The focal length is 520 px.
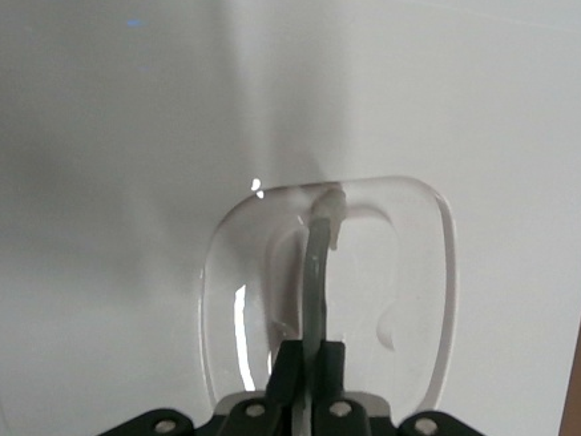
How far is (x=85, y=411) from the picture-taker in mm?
242

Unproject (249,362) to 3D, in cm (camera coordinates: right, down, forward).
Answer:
(-1.6, 5.9, 21.6)

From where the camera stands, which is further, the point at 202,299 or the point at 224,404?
the point at 202,299

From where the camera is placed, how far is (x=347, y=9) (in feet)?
0.612

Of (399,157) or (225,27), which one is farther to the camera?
(399,157)

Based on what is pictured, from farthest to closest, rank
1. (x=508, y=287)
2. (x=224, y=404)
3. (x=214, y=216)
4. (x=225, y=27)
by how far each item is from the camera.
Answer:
(x=508, y=287) > (x=214, y=216) > (x=225, y=27) > (x=224, y=404)

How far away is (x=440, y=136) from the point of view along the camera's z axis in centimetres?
22.0

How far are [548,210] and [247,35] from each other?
19.8 cm

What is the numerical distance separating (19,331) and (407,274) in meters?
0.169

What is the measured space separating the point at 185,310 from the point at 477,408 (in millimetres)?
212

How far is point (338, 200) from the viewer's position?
20.9 cm

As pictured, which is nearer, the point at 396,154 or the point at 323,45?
the point at 323,45

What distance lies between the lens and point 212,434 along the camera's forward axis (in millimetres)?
121

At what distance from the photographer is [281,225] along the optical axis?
20.4cm

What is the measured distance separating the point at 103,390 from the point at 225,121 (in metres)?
0.130

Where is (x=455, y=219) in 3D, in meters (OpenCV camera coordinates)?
(0.078, 0.001, 0.239)

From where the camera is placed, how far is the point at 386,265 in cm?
22.9

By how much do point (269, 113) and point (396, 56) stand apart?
0.056 meters

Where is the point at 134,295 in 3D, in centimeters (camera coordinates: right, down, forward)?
(-6.1, 3.0, 21.1)

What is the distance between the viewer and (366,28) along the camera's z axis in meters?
0.191

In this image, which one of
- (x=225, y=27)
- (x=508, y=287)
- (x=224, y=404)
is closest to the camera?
(x=224, y=404)

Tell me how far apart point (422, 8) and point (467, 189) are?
0.087 meters

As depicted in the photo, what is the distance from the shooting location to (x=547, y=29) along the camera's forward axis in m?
0.221
